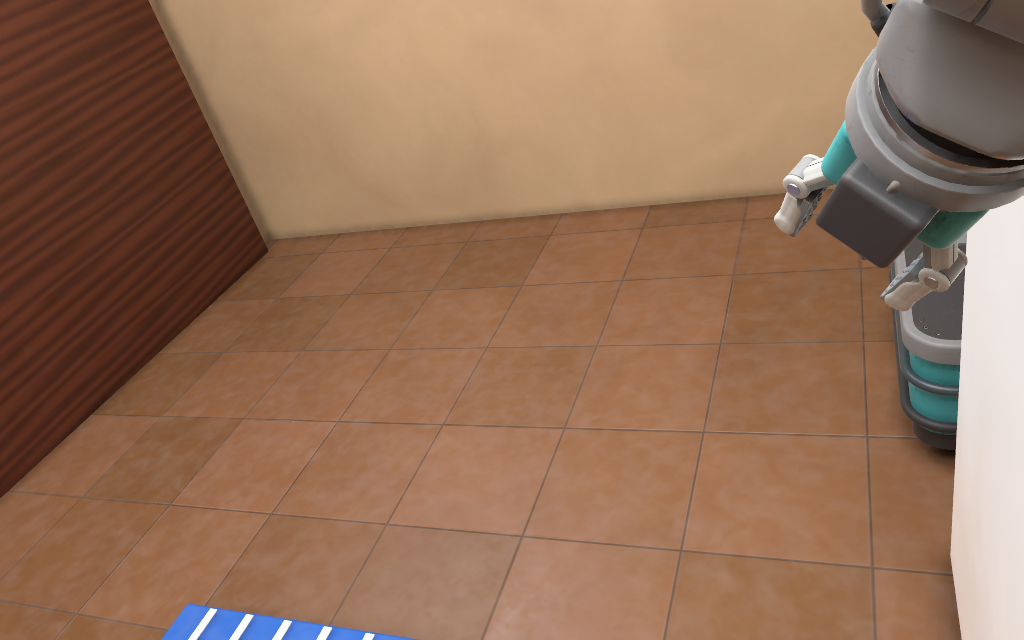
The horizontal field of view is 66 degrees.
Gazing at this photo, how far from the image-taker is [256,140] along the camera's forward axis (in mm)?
2852

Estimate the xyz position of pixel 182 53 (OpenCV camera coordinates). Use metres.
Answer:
(-1.153, -0.932, 2.734)

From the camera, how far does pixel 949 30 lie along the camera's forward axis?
220mm

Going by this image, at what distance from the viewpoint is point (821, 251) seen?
6.624 ft

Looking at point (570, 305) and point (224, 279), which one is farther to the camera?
point (224, 279)

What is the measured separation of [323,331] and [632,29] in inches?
49.41

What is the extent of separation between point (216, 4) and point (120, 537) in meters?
1.731

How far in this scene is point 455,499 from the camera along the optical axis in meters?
1.604

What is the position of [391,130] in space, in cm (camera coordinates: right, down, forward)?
(-40.8, -64.1, 264.3)

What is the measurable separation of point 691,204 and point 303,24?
1.368 metres

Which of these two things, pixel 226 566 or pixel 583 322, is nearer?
pixel 226 566

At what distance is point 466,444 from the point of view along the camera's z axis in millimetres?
1742

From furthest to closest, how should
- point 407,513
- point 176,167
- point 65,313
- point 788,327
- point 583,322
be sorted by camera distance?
point 176,167 → point 65,313 → point 583,322 → point 788,327 → point 407,513

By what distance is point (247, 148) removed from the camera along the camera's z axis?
2887 millimetres

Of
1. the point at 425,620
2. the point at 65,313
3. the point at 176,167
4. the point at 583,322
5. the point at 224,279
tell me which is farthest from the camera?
the point at 224,279

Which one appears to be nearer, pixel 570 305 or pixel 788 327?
pixel 788 327

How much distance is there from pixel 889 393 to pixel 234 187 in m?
2.289

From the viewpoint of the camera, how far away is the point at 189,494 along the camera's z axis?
1853 mm

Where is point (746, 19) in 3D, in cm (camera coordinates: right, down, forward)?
(62.7, -80.3, 208.8)

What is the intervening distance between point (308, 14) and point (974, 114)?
8.411ft

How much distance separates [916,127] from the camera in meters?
0.247

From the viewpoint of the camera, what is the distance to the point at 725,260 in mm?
2103

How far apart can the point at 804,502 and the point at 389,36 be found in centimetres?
184.9
